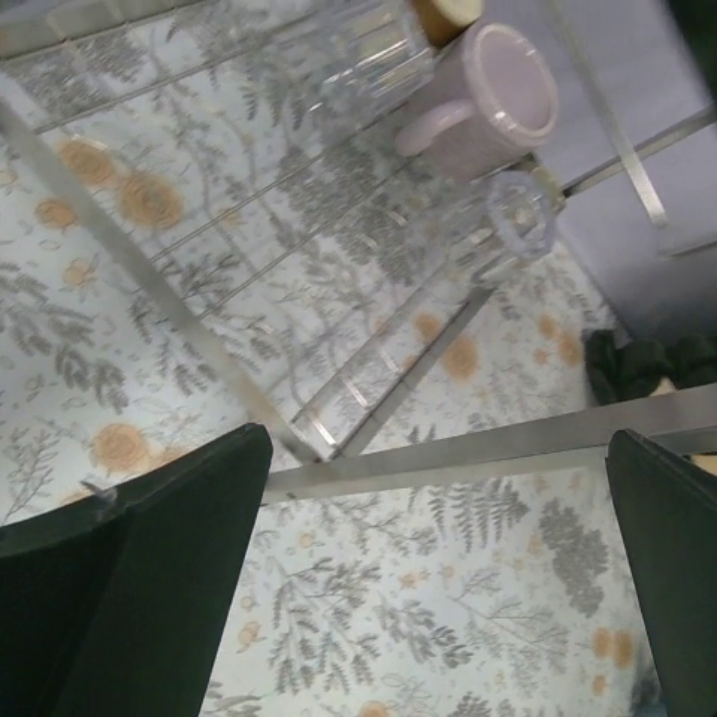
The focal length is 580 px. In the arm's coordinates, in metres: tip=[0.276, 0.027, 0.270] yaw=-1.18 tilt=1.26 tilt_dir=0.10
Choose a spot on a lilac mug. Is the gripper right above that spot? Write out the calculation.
Lilac mug: at (487, 108)
Spot straight below the gripper: (141, 489)
Error right in the image ~ 0.163 m
Error up in the image ~ 0.271 m
Image right, in the arm's axes = (cos(yaw), sin(yaw)) = (cos(-1.18), sin(-1.18)) = (0.381, -0.925)
Image up, in the arm's axes = (-sin(yaw), cos(yaw)) = (0.925, 0.381)
Move = error right * image right + error up * image up = 0.163 * (0.381, -0.925) + 0.271 * (0.925, 0.381) = (0.313, -0.048) m
Goal = tip + move = (0.276, 0.027) + (0.313, -0.048) = (0.589, -0.021) m
Distance to move = sqrt(0.313**2 + (-0.048)**2) = 0.317 m
Lined up (within 0.02 m)? 0.317 >= 0.02, so no
